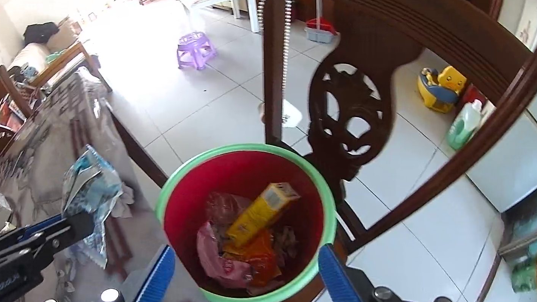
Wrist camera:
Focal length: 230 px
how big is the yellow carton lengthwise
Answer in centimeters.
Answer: 14.2cm or so.
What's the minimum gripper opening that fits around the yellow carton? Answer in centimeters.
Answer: Close to 4.7cm.
